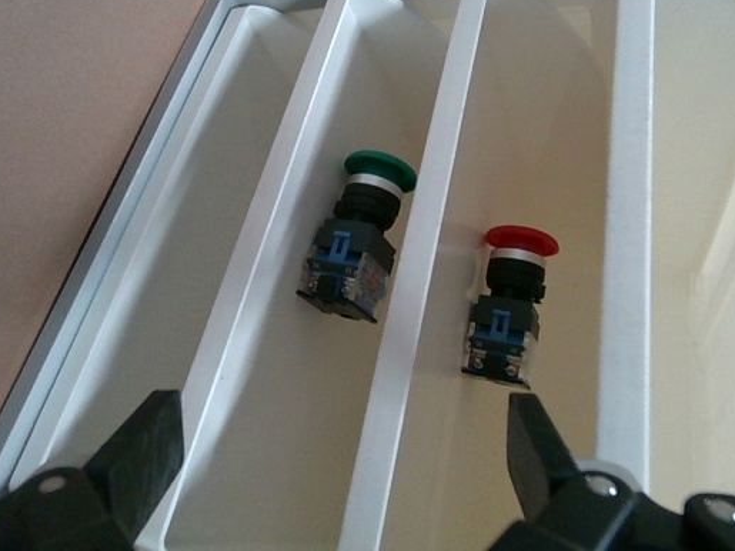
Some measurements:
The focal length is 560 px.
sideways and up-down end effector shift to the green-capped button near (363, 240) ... Right: 0.3 centimetres, up: 4.2 centimetres.
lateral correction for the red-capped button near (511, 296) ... Right.
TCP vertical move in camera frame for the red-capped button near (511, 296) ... Up.
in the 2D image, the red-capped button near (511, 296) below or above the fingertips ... Above.
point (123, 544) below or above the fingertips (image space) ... Below.
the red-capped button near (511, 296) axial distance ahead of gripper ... 11.6 centimetres.
